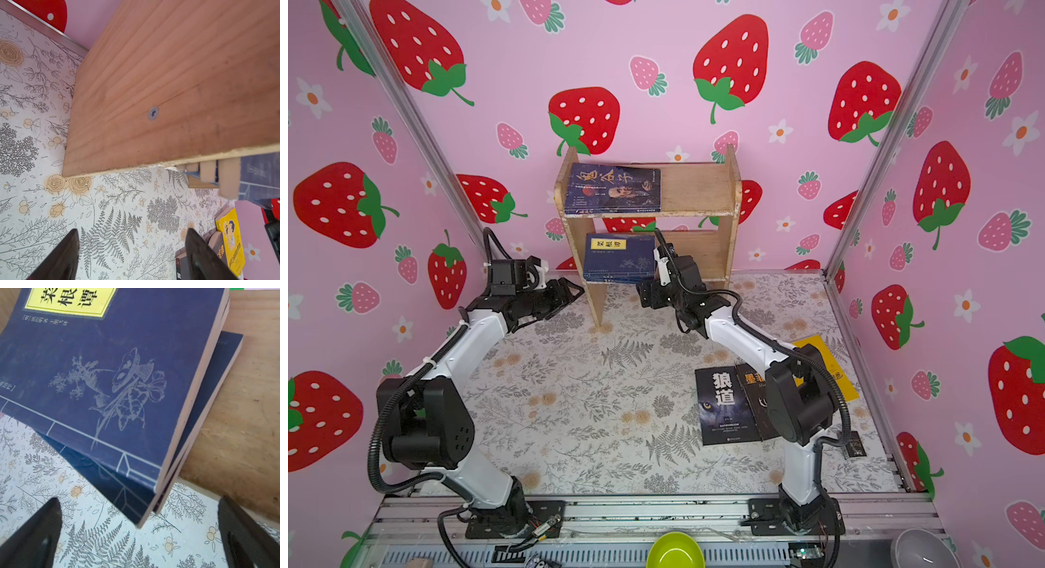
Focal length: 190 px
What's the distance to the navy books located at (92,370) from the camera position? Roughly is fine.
Roughly 12 cm.

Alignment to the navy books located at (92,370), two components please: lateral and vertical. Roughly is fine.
Roughly 3 cm to the left and 5 cm up.

